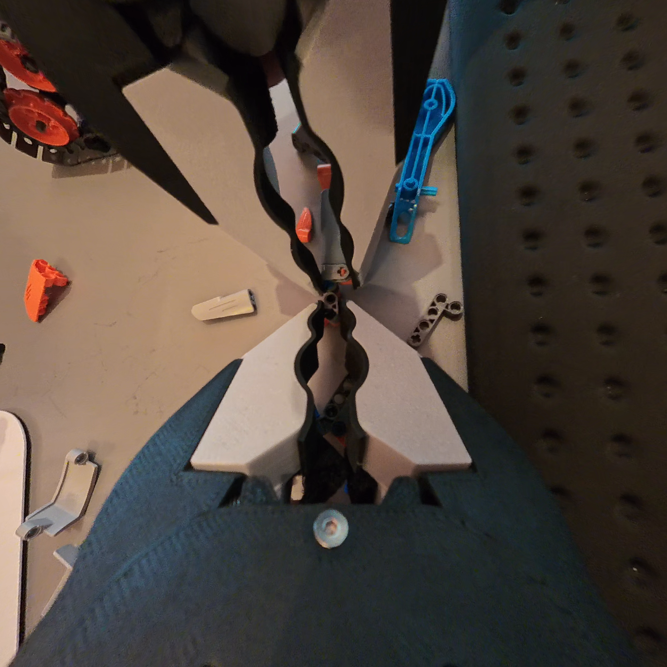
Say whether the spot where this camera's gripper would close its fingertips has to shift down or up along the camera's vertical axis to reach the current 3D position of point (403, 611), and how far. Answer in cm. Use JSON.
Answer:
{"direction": "down", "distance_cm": 5.5}

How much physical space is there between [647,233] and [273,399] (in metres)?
0.166

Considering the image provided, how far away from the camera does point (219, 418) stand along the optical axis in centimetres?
7.4

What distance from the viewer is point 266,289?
0.173 metres

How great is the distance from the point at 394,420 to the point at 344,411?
0.065 metres

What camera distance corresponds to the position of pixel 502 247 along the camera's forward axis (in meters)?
0.130

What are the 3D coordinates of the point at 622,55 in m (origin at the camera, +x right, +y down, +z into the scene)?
(0.135, -0.130, 0.131)

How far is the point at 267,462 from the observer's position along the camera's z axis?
6.5cm

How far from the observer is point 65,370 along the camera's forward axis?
0.638 feet

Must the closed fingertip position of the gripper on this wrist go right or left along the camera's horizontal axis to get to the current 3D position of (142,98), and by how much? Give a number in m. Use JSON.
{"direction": "left", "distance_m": 0.047}

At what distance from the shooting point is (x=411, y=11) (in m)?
0.063

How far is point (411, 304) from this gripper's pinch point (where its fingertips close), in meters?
0.043

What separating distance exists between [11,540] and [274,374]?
0.782 feet

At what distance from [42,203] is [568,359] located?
36.7 centimetres

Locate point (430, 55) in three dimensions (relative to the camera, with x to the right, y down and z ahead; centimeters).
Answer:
(2.4, -6.9, 7.0)

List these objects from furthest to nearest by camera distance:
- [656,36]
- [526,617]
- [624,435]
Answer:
[656,36] → [624,435] → [526,617]

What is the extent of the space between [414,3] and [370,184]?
0.040 metres

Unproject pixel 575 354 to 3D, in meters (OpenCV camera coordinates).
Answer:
(0.101, 0.009, 0.117)

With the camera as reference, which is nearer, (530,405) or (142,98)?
(142,98)

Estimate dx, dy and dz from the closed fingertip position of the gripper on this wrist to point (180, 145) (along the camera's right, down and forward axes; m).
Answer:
(-0.043, -0.037, -0.074)

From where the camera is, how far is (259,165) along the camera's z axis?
0.093 m

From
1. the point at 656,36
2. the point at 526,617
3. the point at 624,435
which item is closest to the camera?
the point at 526,617

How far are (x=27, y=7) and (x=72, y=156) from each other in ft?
0.767

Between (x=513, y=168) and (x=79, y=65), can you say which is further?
(x=513, y=168)

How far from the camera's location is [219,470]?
0.206ft

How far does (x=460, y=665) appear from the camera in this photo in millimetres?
36

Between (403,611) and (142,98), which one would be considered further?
(142,98)
